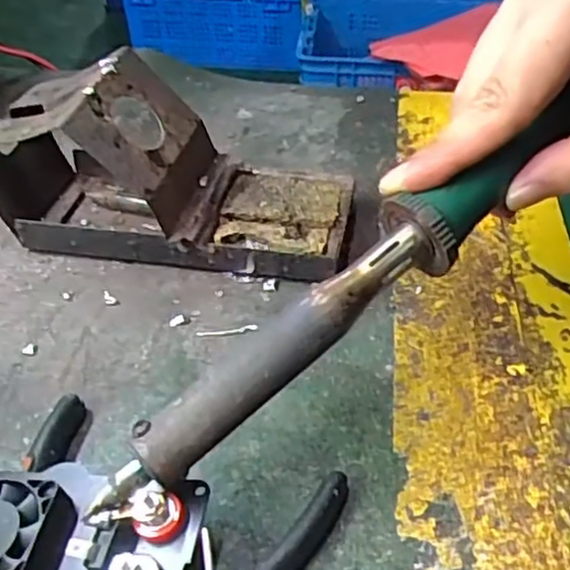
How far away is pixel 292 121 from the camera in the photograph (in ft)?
1.517

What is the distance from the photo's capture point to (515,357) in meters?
0.299

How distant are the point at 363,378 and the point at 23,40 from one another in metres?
2.595

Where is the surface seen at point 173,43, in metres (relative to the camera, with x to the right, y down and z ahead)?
(-0.323, -0.705, 2.108)

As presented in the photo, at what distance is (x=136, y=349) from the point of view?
310mm

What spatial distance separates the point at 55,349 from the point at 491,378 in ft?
0.628

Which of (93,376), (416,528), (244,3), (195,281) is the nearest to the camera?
(416,528)

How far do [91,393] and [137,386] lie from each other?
19 millimetres

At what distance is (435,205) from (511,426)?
97 millimetres

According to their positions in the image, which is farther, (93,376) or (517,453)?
(93,376)

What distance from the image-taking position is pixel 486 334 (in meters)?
0.312

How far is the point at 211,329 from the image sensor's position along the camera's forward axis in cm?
31.8

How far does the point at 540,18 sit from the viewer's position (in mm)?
228

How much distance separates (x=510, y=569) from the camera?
22.6 cm

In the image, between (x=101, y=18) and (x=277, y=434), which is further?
(x=101, y=18)

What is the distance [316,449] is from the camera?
0.875 ft

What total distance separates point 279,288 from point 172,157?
79 mm

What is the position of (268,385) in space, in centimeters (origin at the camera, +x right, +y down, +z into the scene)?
(-0.5, 3.2, 22.2)

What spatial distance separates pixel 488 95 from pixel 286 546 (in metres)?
0.165

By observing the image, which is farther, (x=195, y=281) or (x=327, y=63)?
(x=327, y=63)

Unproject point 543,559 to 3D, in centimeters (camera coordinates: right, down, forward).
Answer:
(8.8, 9.4, 22.8)

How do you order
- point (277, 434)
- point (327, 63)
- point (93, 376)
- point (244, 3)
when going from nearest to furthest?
point (277, 434), point (93, 376), point (327, 63), point (244, 3)

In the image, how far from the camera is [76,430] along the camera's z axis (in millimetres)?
273
